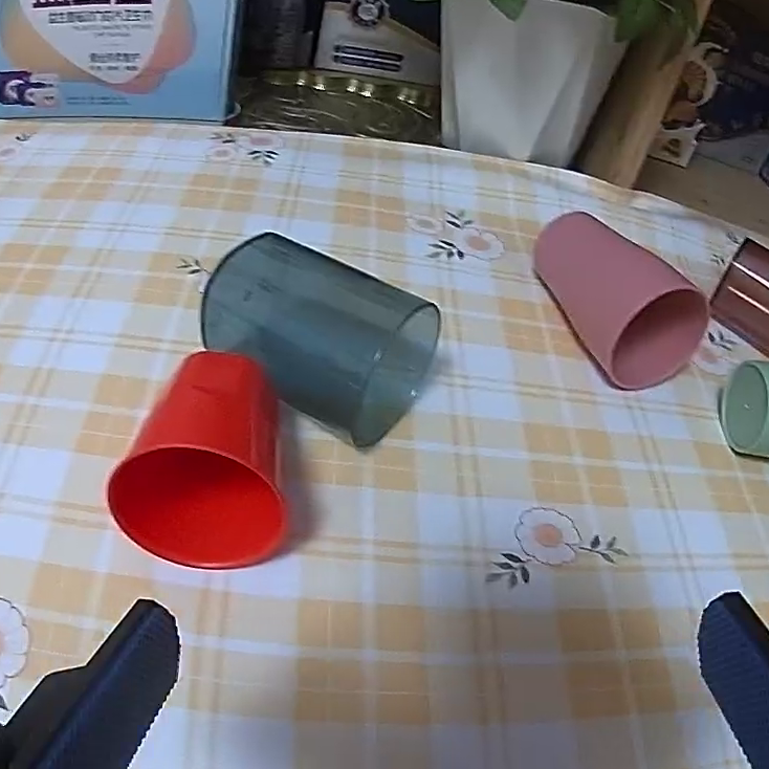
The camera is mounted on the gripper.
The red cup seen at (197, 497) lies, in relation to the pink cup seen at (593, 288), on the left side of it in the image.
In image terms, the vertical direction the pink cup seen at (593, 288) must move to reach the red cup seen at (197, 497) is down.
